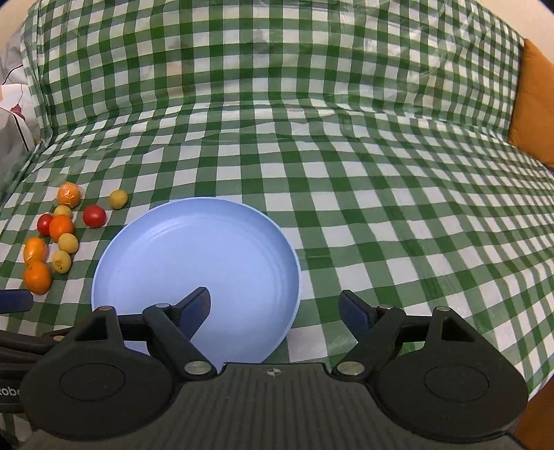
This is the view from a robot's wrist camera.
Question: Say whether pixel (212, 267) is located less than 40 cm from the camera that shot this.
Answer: yep

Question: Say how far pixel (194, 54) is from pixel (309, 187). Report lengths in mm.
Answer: 383

